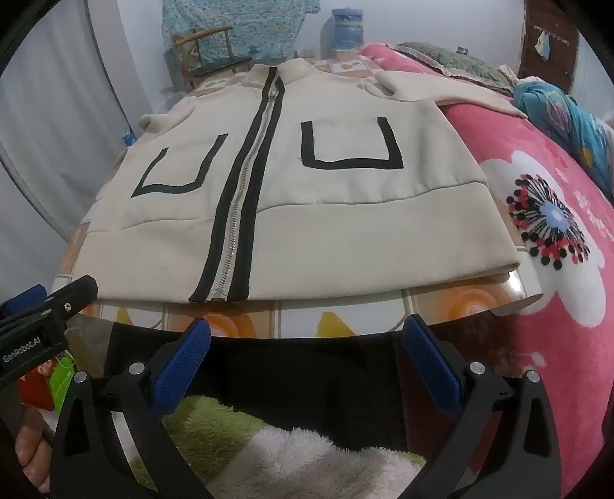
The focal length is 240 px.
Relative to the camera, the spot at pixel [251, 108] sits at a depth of 33.5 cm.
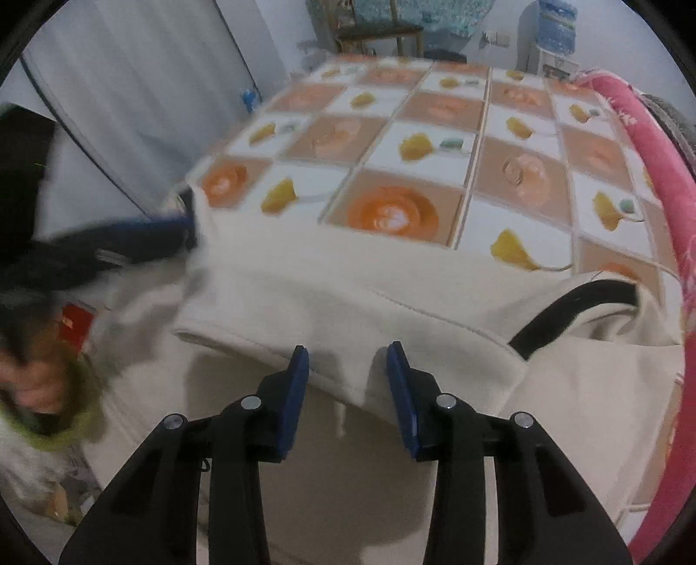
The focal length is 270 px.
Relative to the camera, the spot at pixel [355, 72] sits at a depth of 33.5 cm.
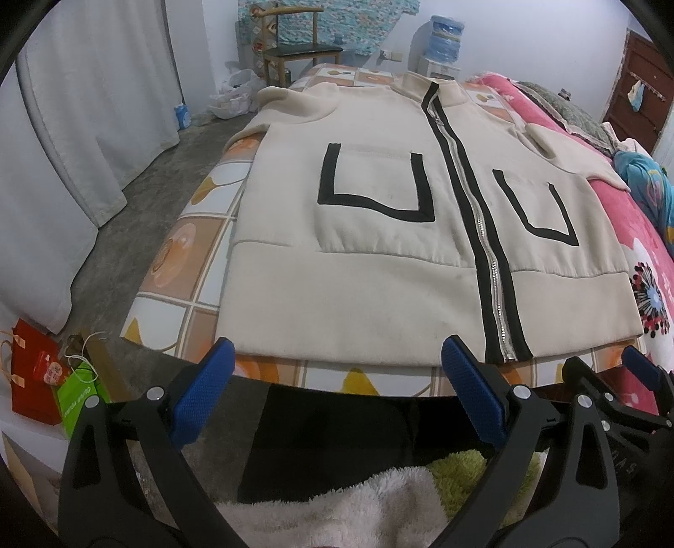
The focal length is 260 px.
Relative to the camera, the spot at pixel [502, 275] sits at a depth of 20.2 cm.
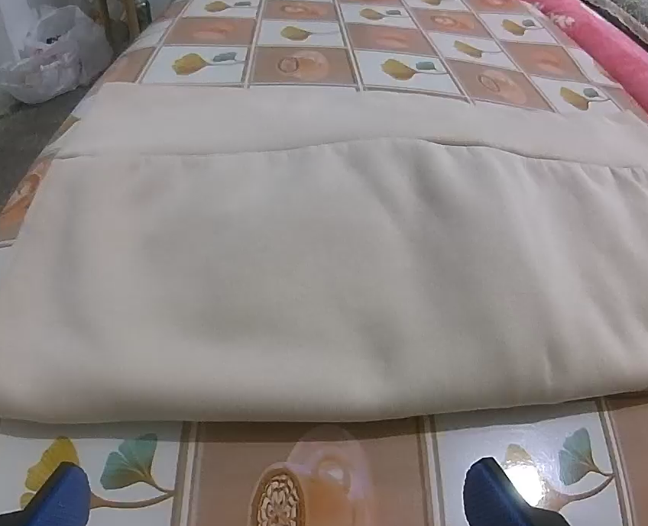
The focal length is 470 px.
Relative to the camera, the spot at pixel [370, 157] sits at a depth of 24.1 cm.
